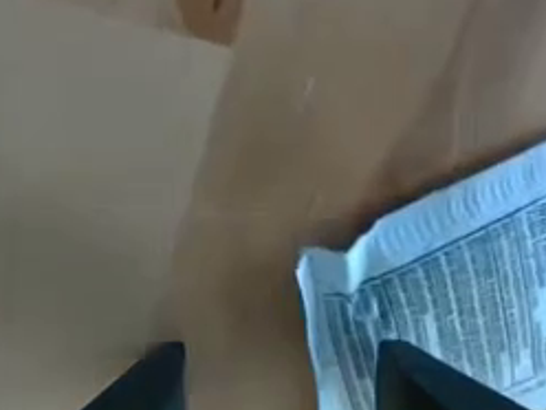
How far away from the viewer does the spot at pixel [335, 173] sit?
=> About 10.6 cm
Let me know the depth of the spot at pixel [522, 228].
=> About 11.6 cm
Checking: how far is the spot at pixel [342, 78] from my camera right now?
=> About 10.1 cm
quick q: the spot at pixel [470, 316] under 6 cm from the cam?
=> No
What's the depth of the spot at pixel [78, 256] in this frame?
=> About 9.8 cm
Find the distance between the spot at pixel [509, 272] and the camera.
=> About 11.8 cm
